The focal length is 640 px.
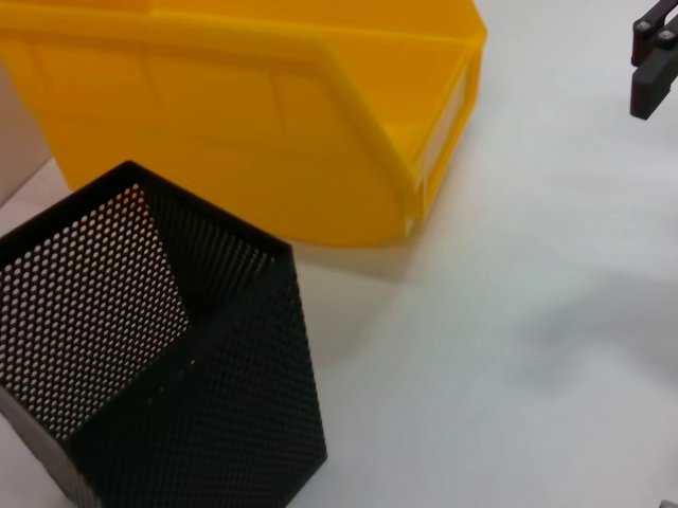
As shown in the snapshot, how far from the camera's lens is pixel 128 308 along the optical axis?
22.6 cm

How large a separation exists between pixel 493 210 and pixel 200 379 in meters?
0.22

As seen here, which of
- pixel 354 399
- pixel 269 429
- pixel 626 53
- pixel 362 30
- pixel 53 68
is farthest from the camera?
pixel 626 53

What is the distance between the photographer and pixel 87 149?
0.34 m

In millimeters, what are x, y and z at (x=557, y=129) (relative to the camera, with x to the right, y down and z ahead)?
(134, -76, 387)

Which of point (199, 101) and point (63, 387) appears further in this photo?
point (199, 101)

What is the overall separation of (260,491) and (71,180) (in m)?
0.23

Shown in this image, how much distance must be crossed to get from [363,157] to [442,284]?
0.252 feet

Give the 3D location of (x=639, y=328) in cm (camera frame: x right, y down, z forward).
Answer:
(13.1, 3.1, 27.7)

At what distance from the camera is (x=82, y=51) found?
28.4 cm

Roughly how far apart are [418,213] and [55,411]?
0.545 ft

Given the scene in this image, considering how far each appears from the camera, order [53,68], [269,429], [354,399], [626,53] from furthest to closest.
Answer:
[626,53]
[53,68]
[354,399]
[269,429]

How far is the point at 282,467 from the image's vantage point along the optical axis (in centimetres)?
21.6

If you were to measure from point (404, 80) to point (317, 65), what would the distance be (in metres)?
0.14

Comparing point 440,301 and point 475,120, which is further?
point 475,120

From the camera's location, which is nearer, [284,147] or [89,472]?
[89,472]

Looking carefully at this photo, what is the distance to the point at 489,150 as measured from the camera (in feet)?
1.24

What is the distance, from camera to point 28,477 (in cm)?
25.0

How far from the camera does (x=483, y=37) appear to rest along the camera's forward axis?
34.5 centimetres

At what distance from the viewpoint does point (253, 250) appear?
0.18m

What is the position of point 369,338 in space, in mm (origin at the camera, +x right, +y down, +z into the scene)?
(16, 36, 284)

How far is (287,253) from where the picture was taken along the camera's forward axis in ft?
0.54

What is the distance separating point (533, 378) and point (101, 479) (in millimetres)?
177
